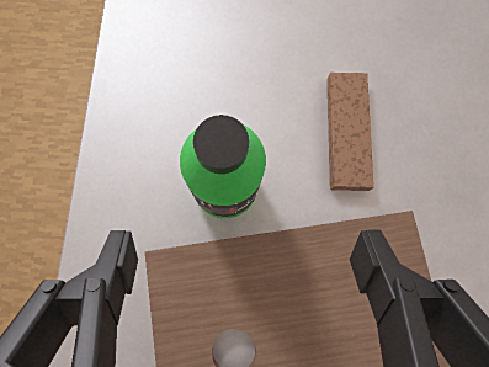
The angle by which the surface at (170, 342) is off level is 0 degrees.
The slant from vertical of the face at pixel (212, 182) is 31 degrees.
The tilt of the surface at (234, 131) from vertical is 90 degrees.
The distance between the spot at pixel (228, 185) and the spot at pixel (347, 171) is 131mm.
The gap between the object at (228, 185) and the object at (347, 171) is 61mm.
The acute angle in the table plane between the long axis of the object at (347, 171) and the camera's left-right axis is 89 degrees.
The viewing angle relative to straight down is 12 degrees.
